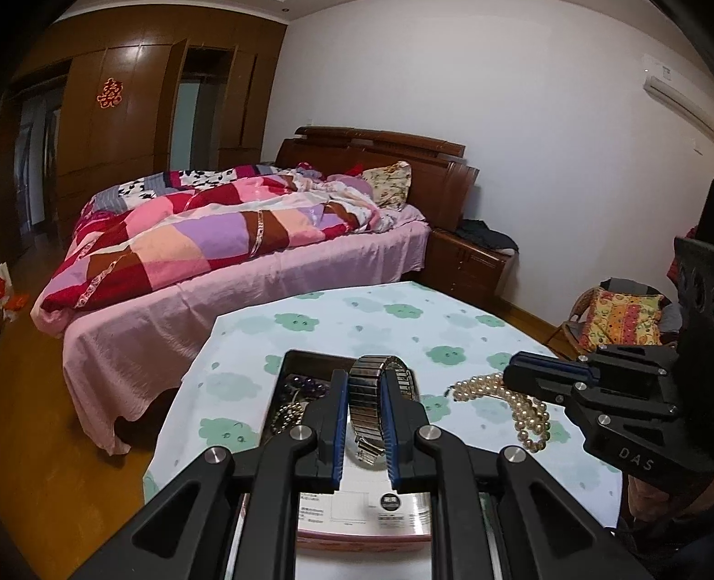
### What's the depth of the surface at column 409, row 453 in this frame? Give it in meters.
0.069 m.

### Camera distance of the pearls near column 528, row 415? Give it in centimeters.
12.8 cm.

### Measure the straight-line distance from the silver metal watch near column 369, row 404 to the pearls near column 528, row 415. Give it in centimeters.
9.8 cm.

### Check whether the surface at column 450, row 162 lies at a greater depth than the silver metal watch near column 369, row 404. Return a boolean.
True

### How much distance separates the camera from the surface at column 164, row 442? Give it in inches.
8.2 in.

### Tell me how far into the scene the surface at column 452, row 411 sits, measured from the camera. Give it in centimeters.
30.4 cm.

